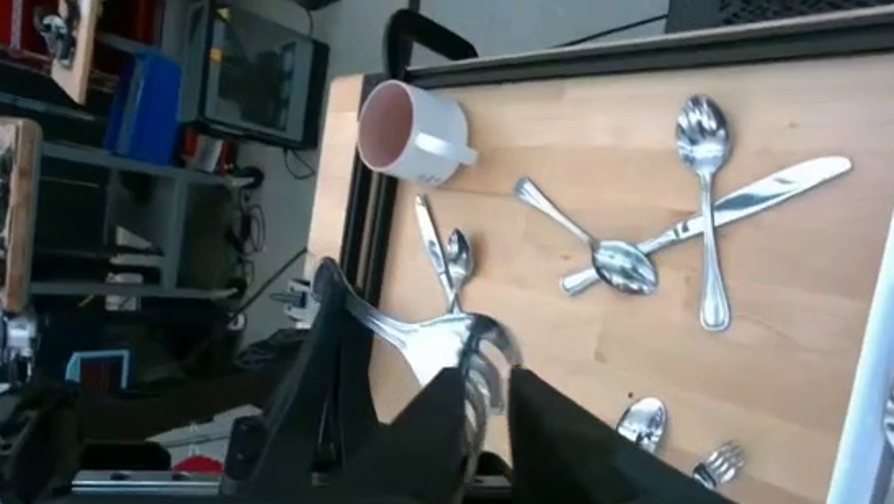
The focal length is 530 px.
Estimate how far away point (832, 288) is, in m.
0.357
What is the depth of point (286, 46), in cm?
234.8
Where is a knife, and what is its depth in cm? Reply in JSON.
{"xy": [804, 175], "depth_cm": 36.8}
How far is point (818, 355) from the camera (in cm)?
36.2
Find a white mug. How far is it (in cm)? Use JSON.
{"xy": [412, 136], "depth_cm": 52.8}
